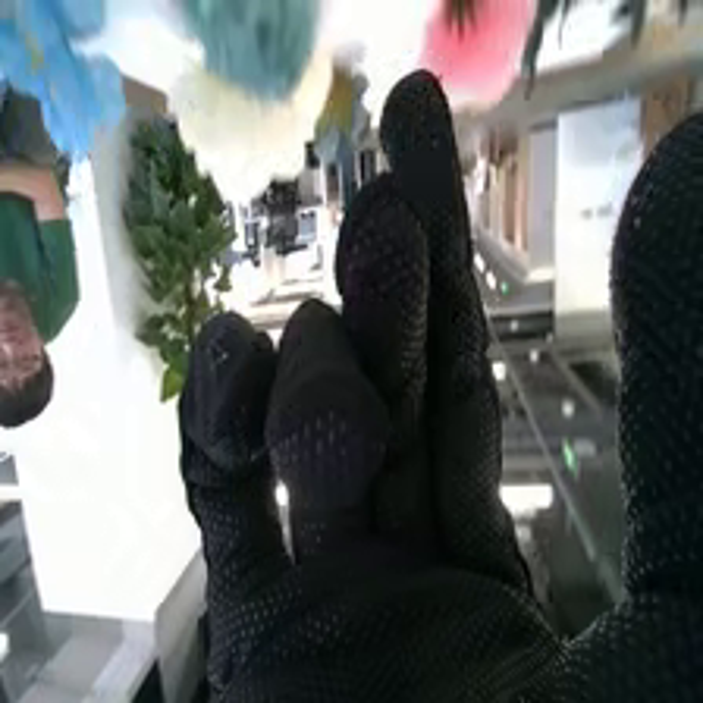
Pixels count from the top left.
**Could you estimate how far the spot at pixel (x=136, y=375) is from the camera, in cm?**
308 centimetres.

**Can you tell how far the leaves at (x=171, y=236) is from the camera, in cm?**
295 centimetres.

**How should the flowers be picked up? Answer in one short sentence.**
Grip them gently by the stem so the petals aren't crushed.

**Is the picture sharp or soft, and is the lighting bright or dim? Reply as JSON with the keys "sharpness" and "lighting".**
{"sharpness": "soft", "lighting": "bright"}

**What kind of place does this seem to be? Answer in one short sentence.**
It looks like a bright indoor space, such as an office or lab, seen upside down.

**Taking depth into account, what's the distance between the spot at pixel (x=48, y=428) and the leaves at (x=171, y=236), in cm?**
137 centimetres.

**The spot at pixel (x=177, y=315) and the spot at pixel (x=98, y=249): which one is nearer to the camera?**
The spot at pixel (x=98, y=249).

